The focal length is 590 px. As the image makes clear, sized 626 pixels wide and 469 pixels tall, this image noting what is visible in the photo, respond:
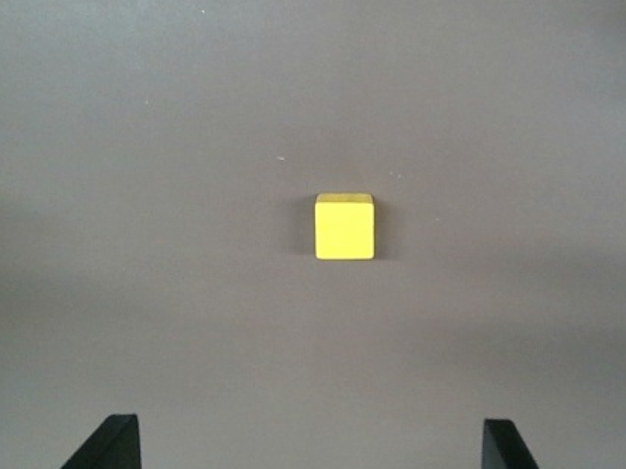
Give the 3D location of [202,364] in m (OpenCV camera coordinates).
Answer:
(-0.109, 0.129, 0.592)

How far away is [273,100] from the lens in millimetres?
525

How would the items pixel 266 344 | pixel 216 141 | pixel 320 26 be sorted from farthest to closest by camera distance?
pixel 266 344 > pixel 216 141 > pixel 320 26

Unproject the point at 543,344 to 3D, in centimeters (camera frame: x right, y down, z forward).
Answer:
(22.4, 10.7, 55.3)

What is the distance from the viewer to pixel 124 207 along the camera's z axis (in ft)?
1.84

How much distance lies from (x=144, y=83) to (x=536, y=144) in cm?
35.7

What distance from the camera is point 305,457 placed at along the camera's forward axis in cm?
60.6

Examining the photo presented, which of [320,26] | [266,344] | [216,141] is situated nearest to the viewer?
[320,26]

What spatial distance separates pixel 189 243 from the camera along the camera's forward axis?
22.21 inches

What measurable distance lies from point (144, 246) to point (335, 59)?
0.826ft

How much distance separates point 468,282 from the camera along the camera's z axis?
0.55m

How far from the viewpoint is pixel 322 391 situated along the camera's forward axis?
58.7 centimetres

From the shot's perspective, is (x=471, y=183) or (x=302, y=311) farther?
(x=302, y=311)

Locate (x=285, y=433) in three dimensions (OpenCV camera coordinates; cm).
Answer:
(-2.7, 20.2, 60.1)

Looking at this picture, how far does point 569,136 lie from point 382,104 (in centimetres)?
17.0

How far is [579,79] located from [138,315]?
1.538ft

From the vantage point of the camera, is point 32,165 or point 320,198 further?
point 32,165

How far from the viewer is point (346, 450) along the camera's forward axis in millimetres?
600

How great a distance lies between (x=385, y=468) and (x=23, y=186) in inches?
17.75

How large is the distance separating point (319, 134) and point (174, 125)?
0.13 meters

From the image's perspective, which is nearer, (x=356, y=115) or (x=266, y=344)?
(x=356, y=115)

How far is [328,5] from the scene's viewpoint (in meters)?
0.50

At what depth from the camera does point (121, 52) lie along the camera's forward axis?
1.733 feet
